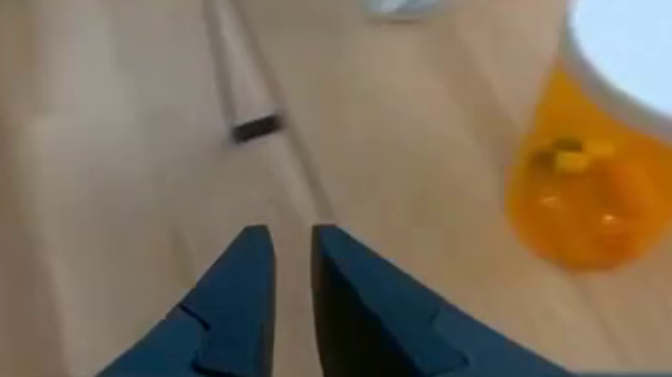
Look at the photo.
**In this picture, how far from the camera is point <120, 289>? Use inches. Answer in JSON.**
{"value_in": 12.2}

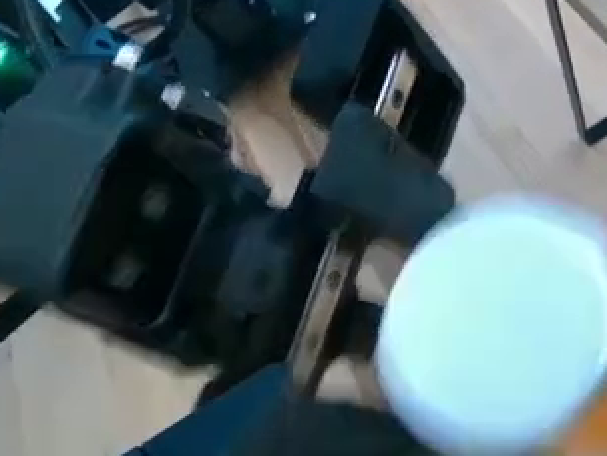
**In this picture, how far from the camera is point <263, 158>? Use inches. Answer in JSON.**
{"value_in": 20.5}

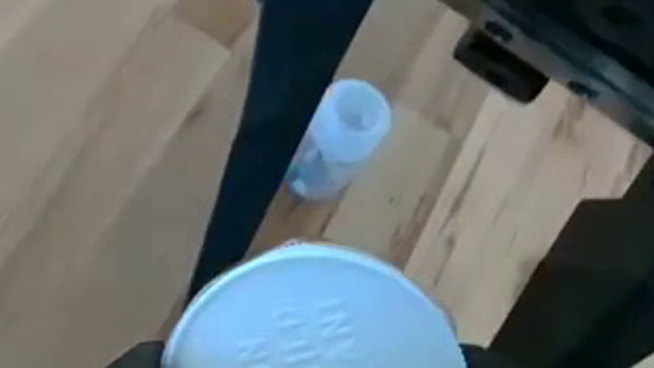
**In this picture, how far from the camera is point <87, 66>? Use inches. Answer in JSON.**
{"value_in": 13.4}

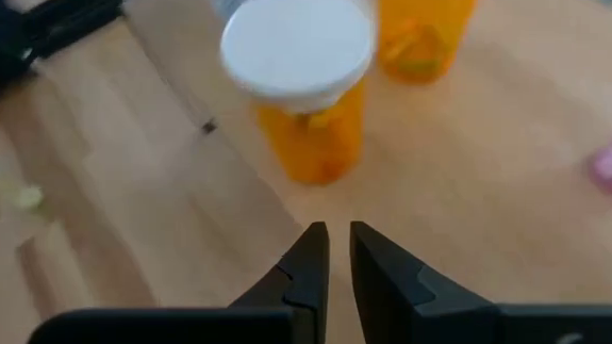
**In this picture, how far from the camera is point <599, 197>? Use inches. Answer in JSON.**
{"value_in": 5.2}

